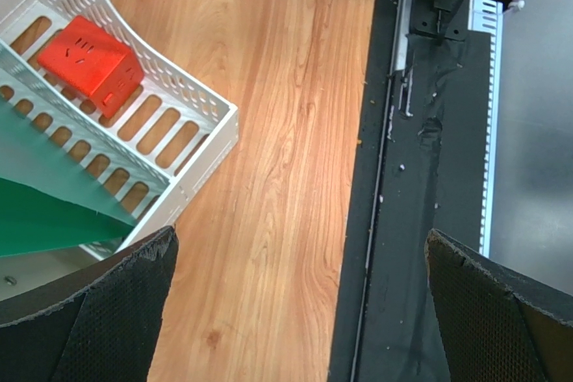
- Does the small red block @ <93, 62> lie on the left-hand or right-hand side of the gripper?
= left
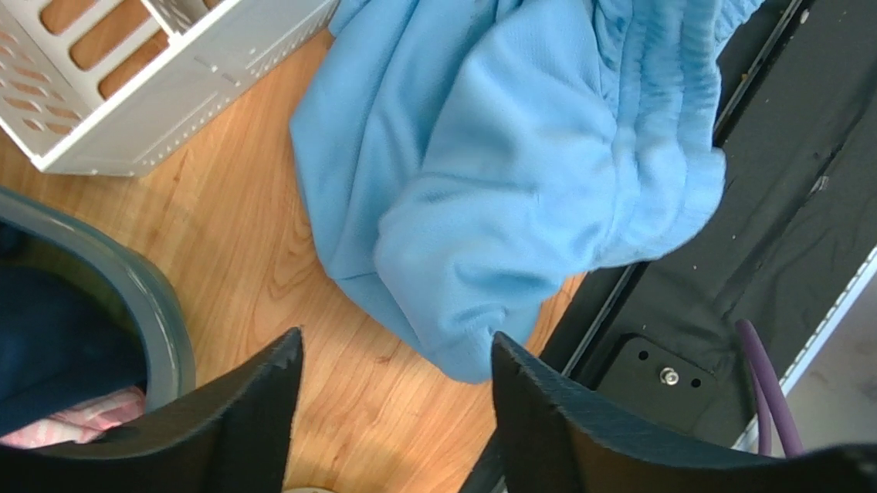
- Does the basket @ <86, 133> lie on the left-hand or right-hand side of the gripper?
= left
